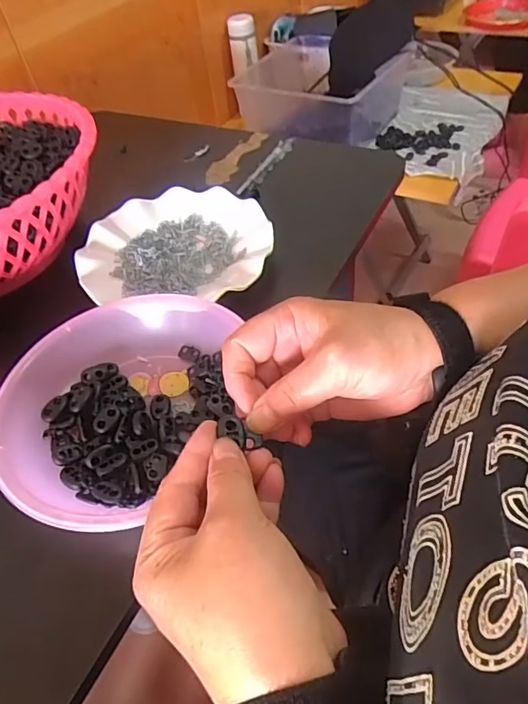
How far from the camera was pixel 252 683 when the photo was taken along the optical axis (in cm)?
17.6

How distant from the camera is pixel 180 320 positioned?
1.358 feet

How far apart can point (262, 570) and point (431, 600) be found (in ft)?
0.203

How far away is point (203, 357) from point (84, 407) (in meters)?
0.097

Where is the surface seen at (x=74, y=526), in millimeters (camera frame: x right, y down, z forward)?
(-110, 101, 291)

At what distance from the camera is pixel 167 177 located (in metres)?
0.709

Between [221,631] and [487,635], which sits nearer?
[487,635]

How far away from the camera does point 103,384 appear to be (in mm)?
388

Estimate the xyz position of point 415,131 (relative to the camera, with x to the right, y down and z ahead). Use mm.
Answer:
(314, -457, 1039)

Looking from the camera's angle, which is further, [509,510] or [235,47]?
[235,47]

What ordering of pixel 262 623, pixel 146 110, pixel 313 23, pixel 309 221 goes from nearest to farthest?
pixel 262 623
pixel 309 221
pixel 146 110
pixel 313 23

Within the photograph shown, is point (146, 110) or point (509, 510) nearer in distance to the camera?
point (509, 510)

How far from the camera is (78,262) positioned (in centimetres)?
47.2

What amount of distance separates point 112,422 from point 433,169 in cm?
82.9

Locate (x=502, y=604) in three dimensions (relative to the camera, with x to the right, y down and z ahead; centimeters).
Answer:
(7.0, 7.4, 14.8)

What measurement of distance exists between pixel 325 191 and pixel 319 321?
1.166 feet

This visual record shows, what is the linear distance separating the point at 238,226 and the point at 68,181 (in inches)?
6.28

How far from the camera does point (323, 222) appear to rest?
59.1 cm

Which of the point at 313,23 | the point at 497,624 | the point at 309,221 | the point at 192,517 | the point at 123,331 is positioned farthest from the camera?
the point at 313,23

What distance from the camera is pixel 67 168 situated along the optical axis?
0.432 metres

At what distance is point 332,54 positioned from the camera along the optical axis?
41.18 inches

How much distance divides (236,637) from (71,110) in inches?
20.20

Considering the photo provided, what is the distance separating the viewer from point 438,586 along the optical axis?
0.173 meters
